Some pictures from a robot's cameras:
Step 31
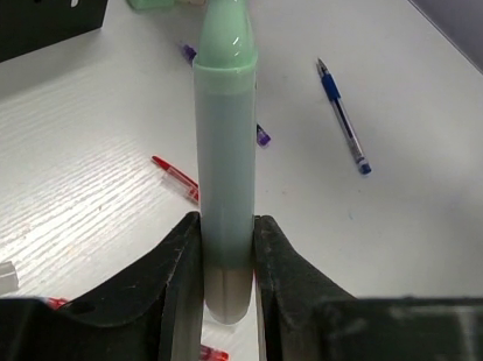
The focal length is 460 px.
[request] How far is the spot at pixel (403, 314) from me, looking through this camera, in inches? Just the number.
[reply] 1.3
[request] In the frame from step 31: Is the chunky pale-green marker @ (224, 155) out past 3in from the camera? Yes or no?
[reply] Yes.
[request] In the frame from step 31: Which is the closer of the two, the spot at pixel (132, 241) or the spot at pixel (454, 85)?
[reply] spot at pixel (132, 241)
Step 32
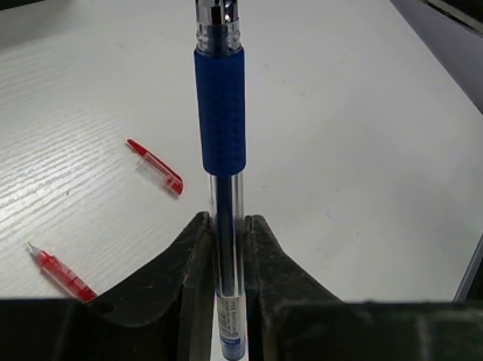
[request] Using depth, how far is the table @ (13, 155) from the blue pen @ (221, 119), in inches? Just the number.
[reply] 8.5
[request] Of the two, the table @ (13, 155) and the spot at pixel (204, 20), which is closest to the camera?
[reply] spot at pixel (204, 20)
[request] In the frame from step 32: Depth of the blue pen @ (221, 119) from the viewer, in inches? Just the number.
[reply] 3.9
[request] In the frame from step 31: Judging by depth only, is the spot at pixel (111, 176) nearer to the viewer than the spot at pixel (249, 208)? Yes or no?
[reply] No.
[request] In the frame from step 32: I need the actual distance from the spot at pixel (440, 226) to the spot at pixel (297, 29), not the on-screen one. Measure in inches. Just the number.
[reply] 9.9
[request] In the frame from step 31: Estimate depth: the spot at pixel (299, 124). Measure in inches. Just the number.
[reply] 16.9
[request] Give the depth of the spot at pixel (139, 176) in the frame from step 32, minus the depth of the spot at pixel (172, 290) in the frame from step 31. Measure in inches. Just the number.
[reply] 8.7
